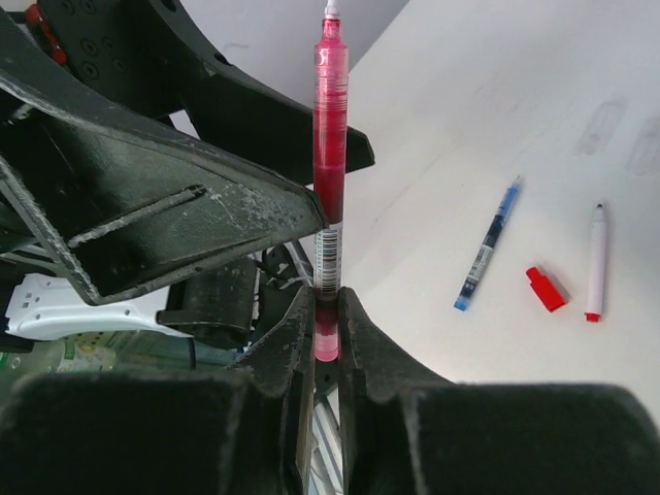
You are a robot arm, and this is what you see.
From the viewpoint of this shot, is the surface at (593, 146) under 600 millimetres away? yes
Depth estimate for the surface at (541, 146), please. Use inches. 13.3 inches
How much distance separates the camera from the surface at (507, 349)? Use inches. 11.9 inches
